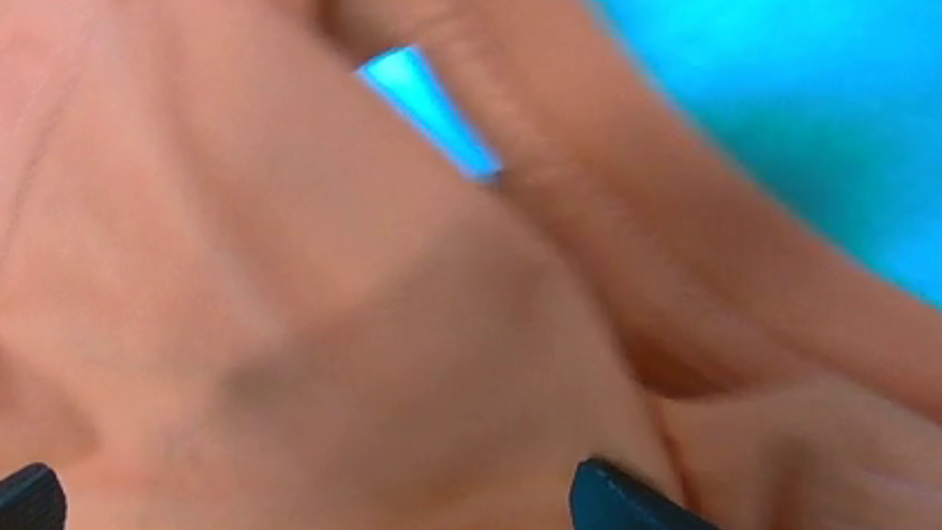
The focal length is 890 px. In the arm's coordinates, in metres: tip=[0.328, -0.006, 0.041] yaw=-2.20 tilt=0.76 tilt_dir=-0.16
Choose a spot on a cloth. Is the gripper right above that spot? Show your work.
Cloth: at (12, 165)
Where the gripper would land: (366, 443)
Offset right in the picture: about -0.083 m
Offset up in the picture: about 0.055 m
Picture right, in the arm's axes = (cos(yaw), sin(yaw)) = (cos(-2.20), sin(-2.20)) = (-0.589, -0.808)
Picture up, in the arm's axes = (-sin(yaw), cos(yaw)) = (0.808, -0.589)
Move = offset right * picture right + offset up * picture up = -0.083 * (-0.589, -0.808) + 0.055 * (0.808, -0.589) = (0.093, 0.035) m
Target = tip + move = (0.328, -0.006) + (0.093, 0.035) = (0.421, 0.029) m
Length of the move = sqrt(0.093^2 + 0.035^2) = 0.099 m
Lined up (within 0.02 m)? 0.099 >= 0.02, so no
